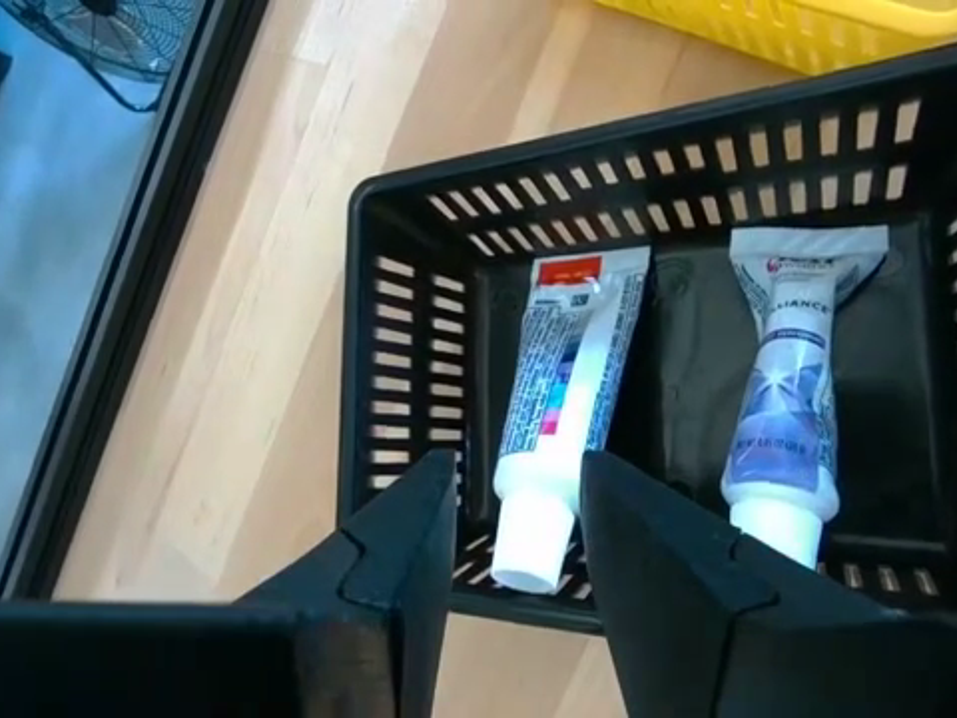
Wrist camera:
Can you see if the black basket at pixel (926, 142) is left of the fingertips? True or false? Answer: False
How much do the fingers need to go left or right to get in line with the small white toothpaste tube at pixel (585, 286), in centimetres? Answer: It's 2.7 centimetres right.
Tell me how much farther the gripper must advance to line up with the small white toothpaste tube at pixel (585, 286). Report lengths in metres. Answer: 0.091 metres in the pointing direction.
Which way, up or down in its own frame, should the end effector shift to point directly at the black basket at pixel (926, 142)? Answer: Move up.
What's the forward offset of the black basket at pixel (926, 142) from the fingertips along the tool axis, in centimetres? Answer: Something like 4.5 centimetres.
